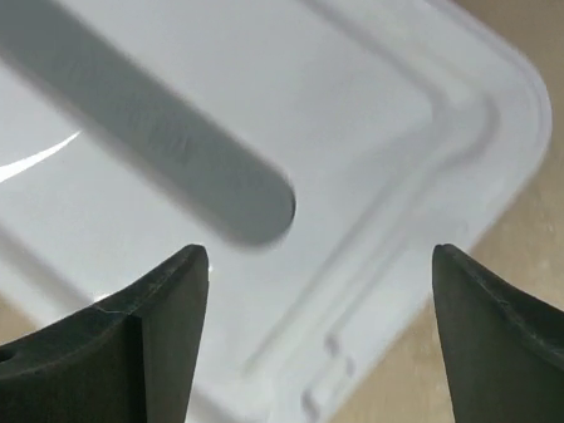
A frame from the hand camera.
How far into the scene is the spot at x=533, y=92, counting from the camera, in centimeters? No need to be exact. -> 20
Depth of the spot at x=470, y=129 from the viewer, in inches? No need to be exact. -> 8
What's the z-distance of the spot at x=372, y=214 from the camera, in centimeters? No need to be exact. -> 21
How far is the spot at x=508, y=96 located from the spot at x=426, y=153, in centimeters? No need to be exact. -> 4
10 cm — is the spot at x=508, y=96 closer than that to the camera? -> no
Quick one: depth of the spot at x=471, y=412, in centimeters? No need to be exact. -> 11
